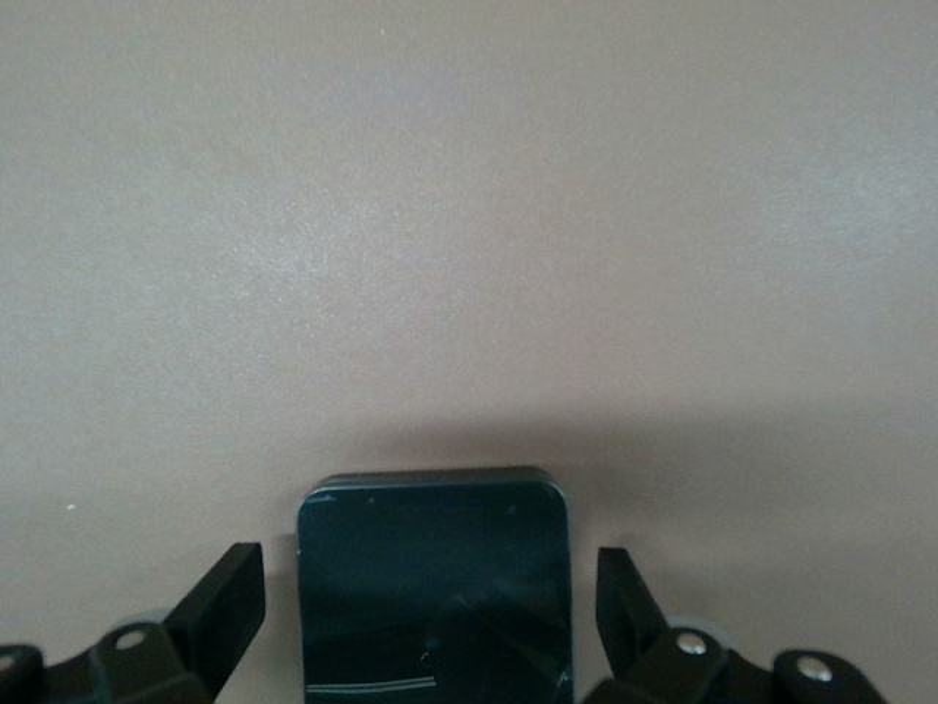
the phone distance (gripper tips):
1.3 centimeters
